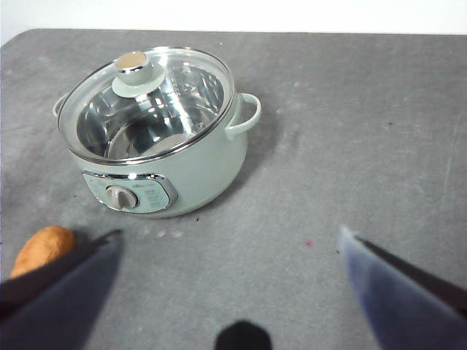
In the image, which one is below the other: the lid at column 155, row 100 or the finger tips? the finger tips
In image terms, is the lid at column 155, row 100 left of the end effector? yes
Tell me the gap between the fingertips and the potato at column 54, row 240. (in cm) 38 cm
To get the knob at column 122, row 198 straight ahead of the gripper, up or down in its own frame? down
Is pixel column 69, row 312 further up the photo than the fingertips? no
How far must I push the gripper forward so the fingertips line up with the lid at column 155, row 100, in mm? 422 mm
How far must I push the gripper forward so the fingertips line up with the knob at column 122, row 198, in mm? 250 mm
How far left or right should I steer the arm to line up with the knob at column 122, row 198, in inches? left 6 in
